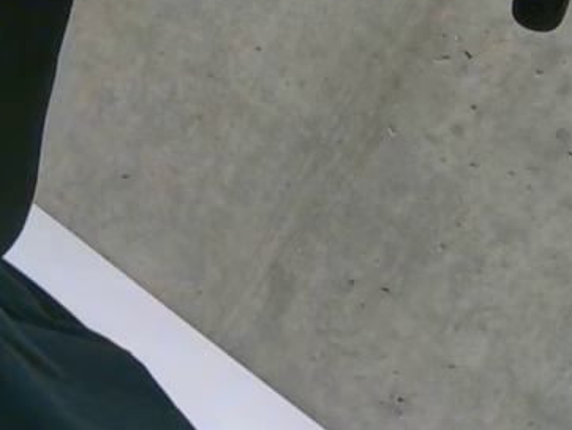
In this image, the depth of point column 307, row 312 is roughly 70.0 centimetres.
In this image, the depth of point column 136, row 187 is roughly 78.0 centimetres.
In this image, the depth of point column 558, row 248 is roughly 59.9 centimetres.
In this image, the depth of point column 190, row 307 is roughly 75.4 centimetres.
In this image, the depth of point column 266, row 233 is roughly 71.7 centimetres.
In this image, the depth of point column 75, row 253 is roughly 77.5 centimetres.
